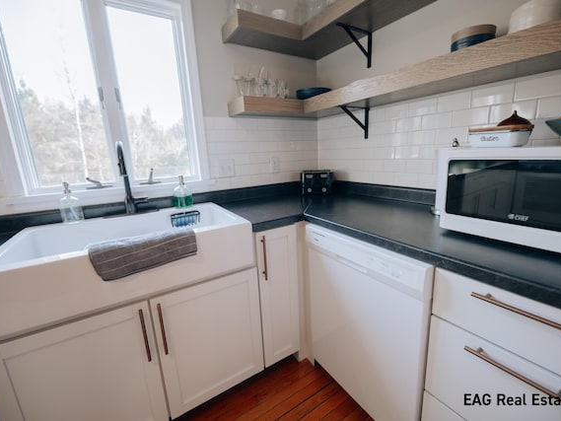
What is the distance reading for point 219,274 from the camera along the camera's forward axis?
117cm

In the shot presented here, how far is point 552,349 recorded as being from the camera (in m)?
0.58

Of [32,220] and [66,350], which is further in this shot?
[32,220]

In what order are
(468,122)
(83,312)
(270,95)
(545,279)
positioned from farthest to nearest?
(270,95) → (468,122) → (83,312) → (545,279)

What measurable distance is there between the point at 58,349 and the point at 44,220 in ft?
2.35

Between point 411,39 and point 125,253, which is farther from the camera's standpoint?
point 411,39

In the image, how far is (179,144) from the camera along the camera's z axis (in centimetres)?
165

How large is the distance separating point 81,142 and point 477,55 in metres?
1.81

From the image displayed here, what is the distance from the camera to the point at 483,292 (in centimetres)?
68

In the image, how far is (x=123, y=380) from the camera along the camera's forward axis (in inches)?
40.9

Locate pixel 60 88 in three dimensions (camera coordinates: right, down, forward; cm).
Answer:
(-110, -62, 133)

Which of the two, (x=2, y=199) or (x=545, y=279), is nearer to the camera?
(x=545, y=279)

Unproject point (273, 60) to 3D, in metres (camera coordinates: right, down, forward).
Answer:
(-0.04, -1.04, 1.77)

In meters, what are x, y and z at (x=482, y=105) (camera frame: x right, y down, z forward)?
(0.89, -0.46, 1.09)

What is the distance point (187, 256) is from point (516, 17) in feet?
4.53

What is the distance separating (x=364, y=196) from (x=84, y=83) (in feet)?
5.61

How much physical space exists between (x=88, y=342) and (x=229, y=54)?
1660 millimetres

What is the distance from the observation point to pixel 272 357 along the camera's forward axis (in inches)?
55.8

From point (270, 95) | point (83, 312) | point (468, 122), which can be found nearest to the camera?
point (83, 312)

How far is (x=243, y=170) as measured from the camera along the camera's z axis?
1.78m

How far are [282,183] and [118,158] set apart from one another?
1.03m

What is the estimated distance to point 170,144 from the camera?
1.62 m

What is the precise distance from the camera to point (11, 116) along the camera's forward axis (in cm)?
125
